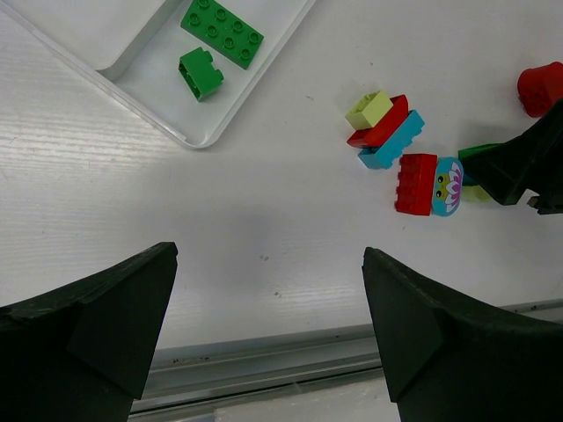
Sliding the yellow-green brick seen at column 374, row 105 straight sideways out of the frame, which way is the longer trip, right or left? left
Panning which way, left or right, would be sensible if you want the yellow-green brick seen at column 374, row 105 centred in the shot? right
